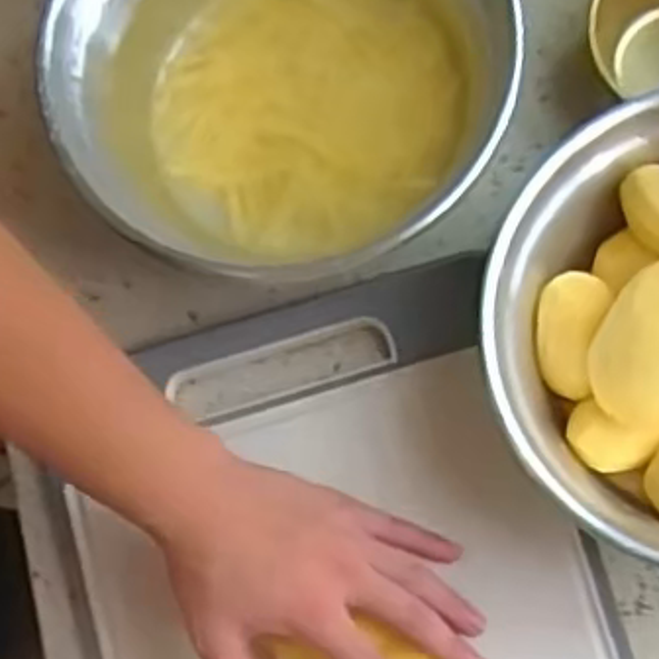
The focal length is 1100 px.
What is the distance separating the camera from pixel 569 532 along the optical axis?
589 mm

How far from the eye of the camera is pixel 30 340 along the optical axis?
17.94 inches

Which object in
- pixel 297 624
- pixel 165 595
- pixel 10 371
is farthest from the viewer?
pixel 165 595

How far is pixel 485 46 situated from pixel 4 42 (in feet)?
0.991

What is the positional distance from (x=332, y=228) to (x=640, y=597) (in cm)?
27.4

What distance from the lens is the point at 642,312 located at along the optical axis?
546mm

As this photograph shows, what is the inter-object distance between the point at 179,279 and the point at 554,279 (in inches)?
8.85

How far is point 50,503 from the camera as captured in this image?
626 millimetres

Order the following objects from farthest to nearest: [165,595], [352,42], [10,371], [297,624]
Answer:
[352,42]
[165,595]
[297,624]
[10,371]

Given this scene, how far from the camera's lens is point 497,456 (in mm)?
608

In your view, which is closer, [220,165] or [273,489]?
[273,489]

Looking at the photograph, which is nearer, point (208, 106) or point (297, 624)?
point (297, 624)

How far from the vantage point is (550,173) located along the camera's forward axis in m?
0.575

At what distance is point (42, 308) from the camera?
1.514ft

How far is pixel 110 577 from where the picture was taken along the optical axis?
0.616 m

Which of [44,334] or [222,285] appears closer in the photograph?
[44,334]

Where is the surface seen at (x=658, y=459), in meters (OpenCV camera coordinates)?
(0.174, 0.068, 0.564)

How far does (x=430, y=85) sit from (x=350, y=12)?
0.069 metres

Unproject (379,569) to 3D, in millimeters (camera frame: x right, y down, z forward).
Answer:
(26, 124, 559)

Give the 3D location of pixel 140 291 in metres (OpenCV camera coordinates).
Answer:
(-0.111, -0.021, 0.682)

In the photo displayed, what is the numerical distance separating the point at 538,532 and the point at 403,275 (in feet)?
0.546

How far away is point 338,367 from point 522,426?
0.448ft

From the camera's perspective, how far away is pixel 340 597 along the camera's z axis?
54.0 centimetres
